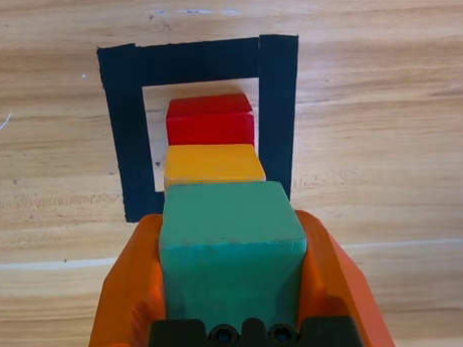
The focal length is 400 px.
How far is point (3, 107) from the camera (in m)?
0.215
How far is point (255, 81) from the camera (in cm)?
20.9
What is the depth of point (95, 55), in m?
0.202
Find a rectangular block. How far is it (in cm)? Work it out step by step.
Location: (233, 237)
Edges: (160, 258), (304, 254)
Size in pixels = sqrt((304 - 160)^2 + (258 - 254)^2) = 144 px
Actual size: about 4.1 cm
Distance = focal length * actual size / size in pixels = 400 * 4.1 / 144 = 11.4 cm
